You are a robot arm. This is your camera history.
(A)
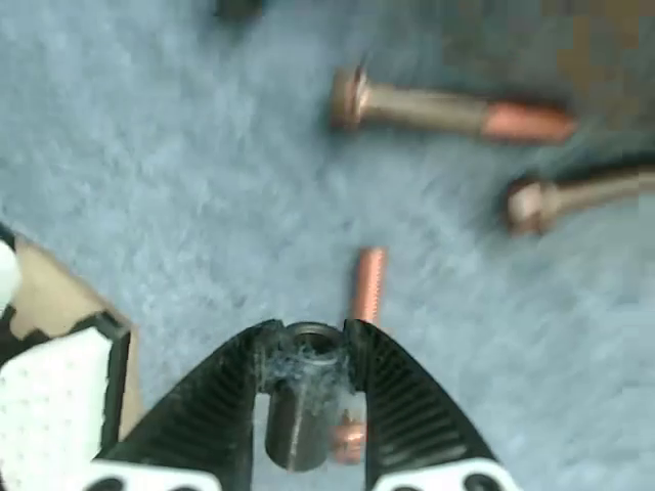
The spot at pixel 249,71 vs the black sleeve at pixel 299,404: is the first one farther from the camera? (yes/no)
yes
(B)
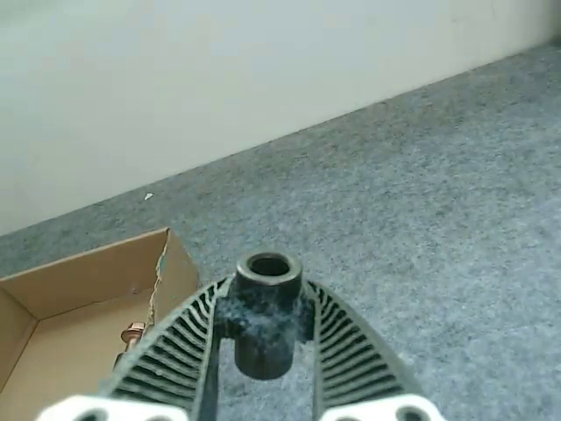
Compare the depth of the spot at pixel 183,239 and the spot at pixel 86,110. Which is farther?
the spot at pixel 86,110
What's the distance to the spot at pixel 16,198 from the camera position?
47.9 cm
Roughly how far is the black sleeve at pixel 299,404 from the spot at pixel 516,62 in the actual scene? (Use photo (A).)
11.7 cm
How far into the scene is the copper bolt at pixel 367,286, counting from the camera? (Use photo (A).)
15.5 cm
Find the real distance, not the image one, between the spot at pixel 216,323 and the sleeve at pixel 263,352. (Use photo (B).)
1.5 cm
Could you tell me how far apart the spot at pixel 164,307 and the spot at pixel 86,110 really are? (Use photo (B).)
28.0 cm
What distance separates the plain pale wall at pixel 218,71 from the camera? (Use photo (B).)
41.4 cm
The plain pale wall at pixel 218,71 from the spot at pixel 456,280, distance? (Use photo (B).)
31.0 cm
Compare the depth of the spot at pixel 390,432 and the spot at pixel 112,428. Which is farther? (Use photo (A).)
the spot at pixel 112,428
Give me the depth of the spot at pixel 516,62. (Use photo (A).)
14.1 cm
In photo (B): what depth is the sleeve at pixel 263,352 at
10.7 cm
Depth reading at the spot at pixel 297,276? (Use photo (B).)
10.5 cm
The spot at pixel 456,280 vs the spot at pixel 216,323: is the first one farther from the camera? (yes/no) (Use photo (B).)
yes
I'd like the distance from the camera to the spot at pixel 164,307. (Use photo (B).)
25.1 cm
